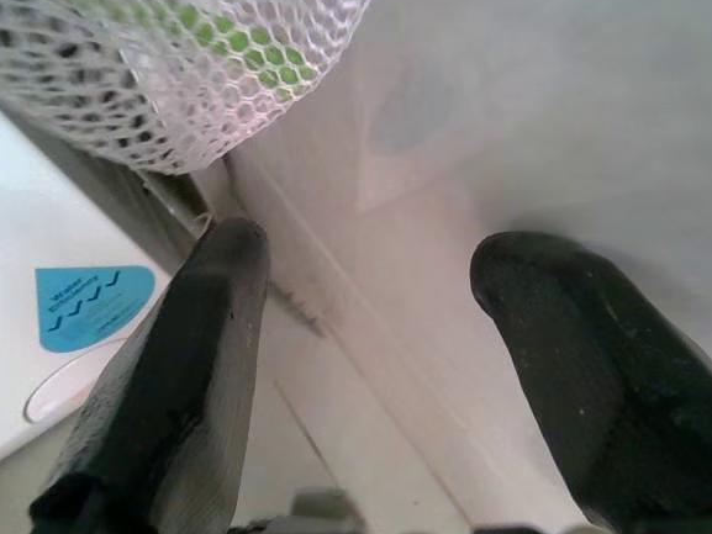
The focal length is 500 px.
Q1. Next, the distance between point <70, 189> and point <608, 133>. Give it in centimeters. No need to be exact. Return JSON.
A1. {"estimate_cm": 32}

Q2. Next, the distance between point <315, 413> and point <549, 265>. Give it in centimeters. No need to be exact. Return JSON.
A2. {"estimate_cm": 51}

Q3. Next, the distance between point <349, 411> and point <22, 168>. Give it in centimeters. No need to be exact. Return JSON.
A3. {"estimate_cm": 39}

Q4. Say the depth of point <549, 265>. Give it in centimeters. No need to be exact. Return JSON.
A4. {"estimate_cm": 7}

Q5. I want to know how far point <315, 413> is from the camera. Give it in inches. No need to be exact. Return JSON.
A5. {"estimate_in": 22}

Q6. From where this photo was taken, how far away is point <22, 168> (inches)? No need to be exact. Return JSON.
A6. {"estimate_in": 11}

